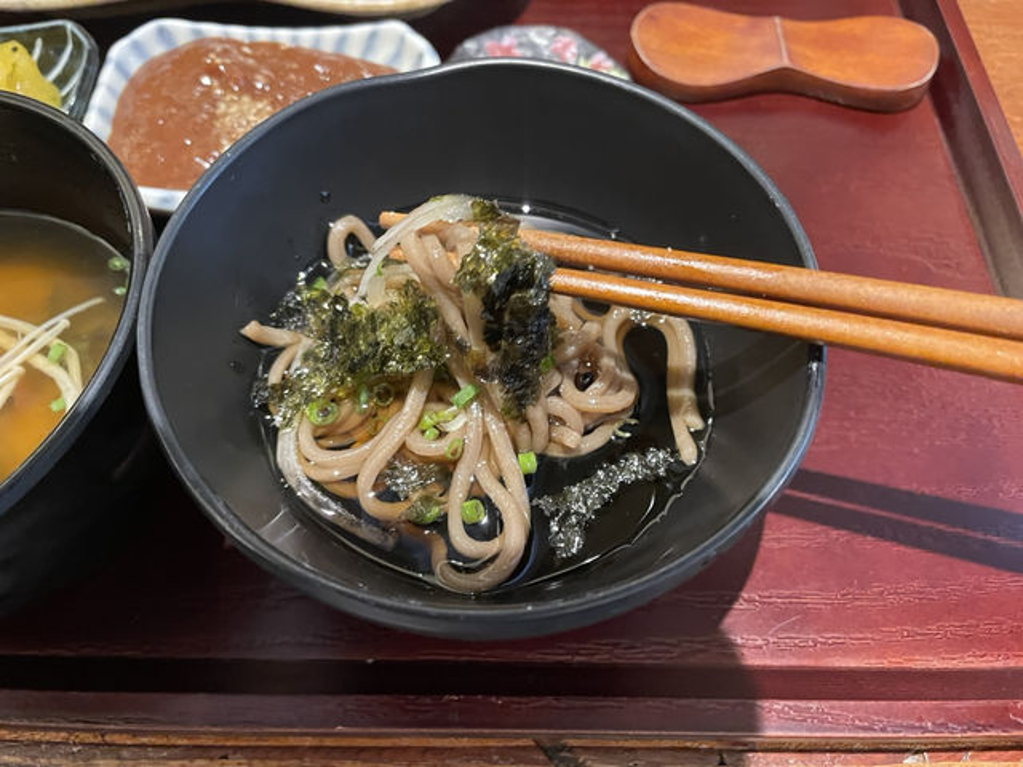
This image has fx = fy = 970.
- From where this photo was taken, how far away is the white ceramic plate seen at (183, 32) (inches)? Leave out the unit.
= 11.3
- What's the biggest dimension of the white ceramic plate seen at (183, 32) (inches)? Leave out the unit.
= 3.8
